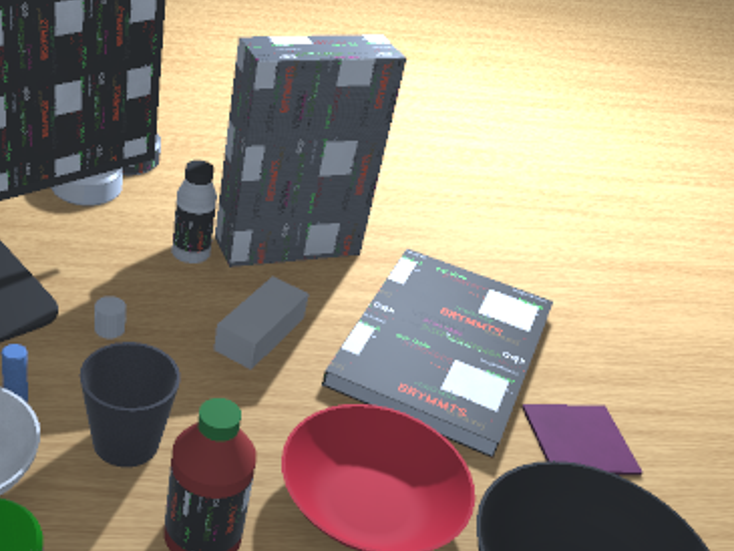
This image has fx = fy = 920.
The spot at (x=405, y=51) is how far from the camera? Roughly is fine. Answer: About 1.61 metres
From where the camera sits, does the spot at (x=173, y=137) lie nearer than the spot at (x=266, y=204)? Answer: No
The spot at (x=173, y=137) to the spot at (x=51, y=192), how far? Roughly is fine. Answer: About 0.22 metres
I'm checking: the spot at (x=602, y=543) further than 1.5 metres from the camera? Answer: No
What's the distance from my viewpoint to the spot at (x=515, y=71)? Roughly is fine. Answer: About 1.62 metres
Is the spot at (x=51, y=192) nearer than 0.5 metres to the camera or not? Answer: No
